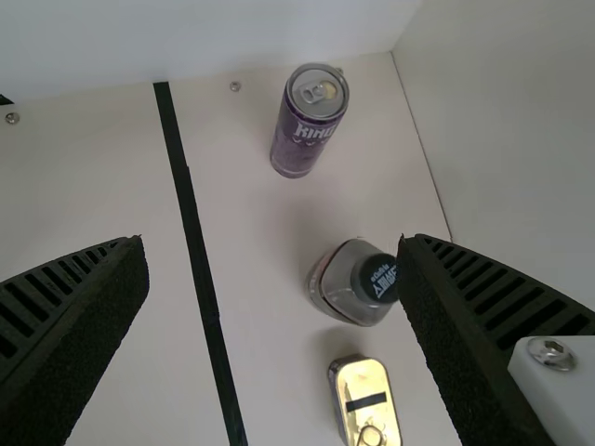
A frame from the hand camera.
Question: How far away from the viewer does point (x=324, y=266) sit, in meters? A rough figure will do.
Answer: 0.32

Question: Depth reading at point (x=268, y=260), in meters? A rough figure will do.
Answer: 0.42

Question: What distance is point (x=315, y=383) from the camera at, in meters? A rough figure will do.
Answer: 0.40

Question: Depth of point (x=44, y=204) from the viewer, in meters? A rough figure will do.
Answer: 0.40

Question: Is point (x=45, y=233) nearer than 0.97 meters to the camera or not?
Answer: yes

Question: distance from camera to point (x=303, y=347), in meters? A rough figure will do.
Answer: 0.41

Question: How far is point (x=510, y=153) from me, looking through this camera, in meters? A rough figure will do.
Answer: 0.35

